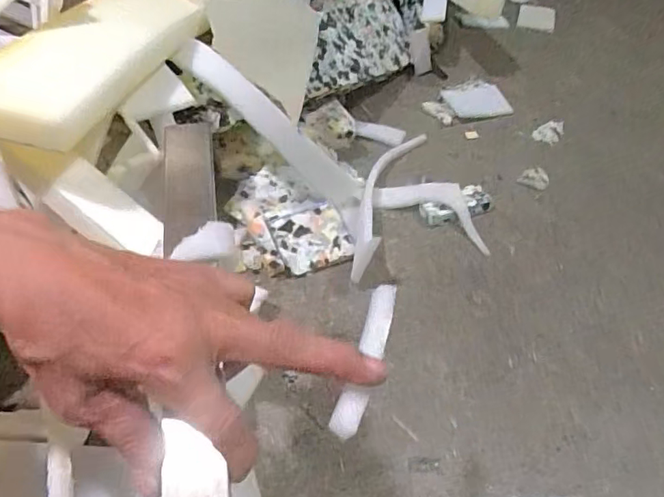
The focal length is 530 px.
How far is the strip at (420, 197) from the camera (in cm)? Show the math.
Opposite edges: (373, 198), (488, 248)
Physical size: about 17.6 cm
Size in the image = sqrt((488 - 373)^2 + (248 - 198)^2) = 125 px
Depth = focal length * physical size / size in the image = 530 * 17.6 / 125 = 74.6 cm
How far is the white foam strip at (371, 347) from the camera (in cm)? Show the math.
Opposite edges: (391, 284), (339, 438)
Physical size: about 8.3 cm
Size in the image = sqrt((391 - 339)^2 + (438 - 284)^2) = 163 px
Depth = focal length * physical size / size in the image = 530 * 8.3 / 163 = 27.0 cm
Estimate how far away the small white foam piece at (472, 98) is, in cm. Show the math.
Opposite edges: (440, 93), (513, 112)
Physical size: about 13.5 cm
Size in the image = sqrt((513 - 440)^2 + (112 - 93)^2) = 75 px
Depth = focal length * physical size / size in the image = 530 * 13.5 / 75 = 95.4 cm
